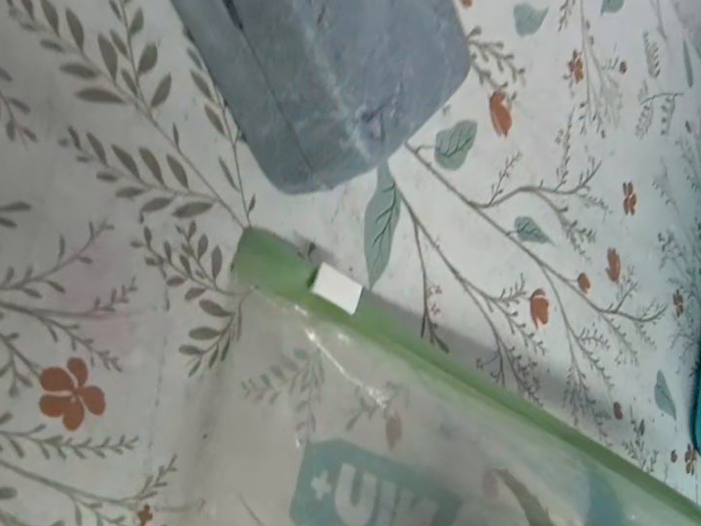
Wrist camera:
Report the point-to-point distance between the spot at (x=201, y=205) and the green zip strip at (x=498, y=396). I need it in mm. Number only.

106

The green zip strip at (x=498, y=396) vs the spot at (x=201, y=205): is the first one nearer the camera? Answer yes or no.

no

Where along the depth axis is the spot at (x=31, y=329), counting from the camera? I need it in mm. Number only.

129

which one closer to camera, the spot at (x=283, y=436) or the spot at (x=588, y=284)?

spot at (x=283, y=436)

What's the depth of the spot at (x=140, y=289) in this frame? I need it in mm. Number only.

147

Find the depth of the spot at (x=269, y=3). I need it in mm. Number only.

151

